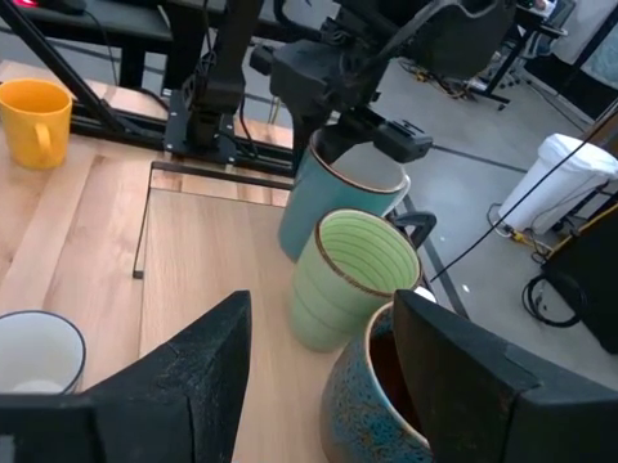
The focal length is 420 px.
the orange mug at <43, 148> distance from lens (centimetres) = 54.4
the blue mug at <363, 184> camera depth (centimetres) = 34.6
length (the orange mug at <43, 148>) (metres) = 0.121
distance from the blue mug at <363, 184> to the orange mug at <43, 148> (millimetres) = 437
